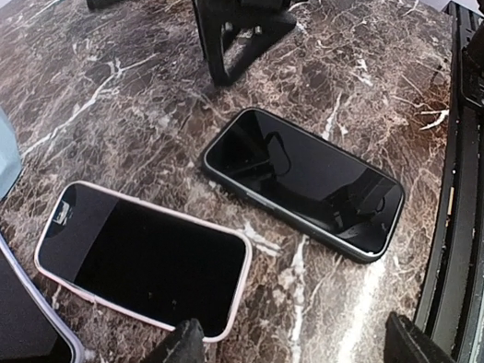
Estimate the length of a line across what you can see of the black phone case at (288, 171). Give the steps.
Physical span: about 15.5 cm
Endpoints: (218, 132), (395, 231)
Span in pixels = sqrt((395 - 218)^2 + (231 - 132)^2) = 203 px
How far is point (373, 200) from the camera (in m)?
0.233
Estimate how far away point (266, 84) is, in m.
0.295
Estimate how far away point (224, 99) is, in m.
0.278
